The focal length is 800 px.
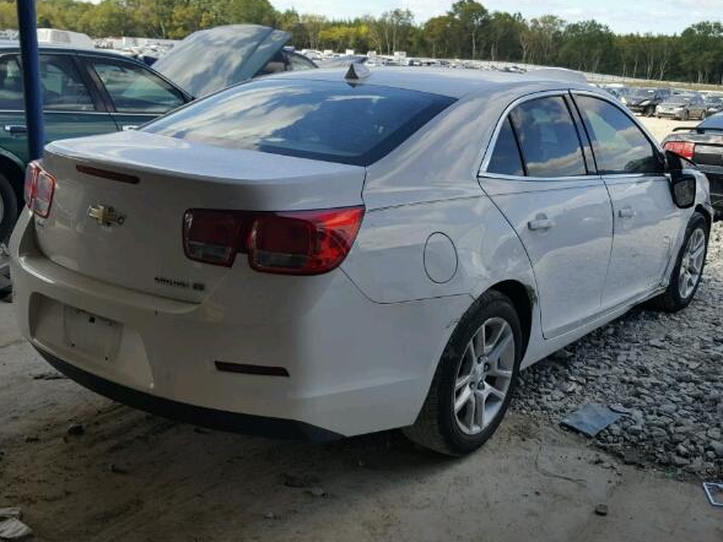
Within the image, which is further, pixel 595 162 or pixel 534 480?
pixel 595 162

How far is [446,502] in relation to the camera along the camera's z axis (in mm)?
3176

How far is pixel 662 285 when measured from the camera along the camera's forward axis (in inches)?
209

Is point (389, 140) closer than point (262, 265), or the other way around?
point (262, 265)

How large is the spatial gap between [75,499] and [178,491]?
0.39 m

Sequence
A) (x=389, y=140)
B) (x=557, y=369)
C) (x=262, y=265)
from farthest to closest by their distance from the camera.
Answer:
(x=557, y=369) → (x=389, y=140) → (x=262, y=265)

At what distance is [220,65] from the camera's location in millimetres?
9962

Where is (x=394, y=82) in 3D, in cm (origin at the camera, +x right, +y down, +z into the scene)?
(16, -89, 376)

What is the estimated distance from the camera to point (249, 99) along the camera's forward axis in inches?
150

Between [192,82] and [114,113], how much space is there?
2.89 meters

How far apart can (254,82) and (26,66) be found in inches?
101

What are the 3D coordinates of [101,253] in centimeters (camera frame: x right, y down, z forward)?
(-94, -6, 290)

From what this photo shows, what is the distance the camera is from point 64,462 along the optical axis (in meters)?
3.35

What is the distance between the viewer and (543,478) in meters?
3.40

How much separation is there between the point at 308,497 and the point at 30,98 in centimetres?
414

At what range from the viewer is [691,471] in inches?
139

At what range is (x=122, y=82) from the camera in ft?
24.5

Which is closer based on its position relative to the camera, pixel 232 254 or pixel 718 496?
pixel 232 254

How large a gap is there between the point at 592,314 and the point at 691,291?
2.00 m

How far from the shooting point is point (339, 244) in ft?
8.71

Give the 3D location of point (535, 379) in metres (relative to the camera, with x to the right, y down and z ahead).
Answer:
(0.98, 0.61, 4.47)

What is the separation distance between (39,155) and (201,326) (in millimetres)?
4084

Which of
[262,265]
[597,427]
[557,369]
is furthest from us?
[557,369]
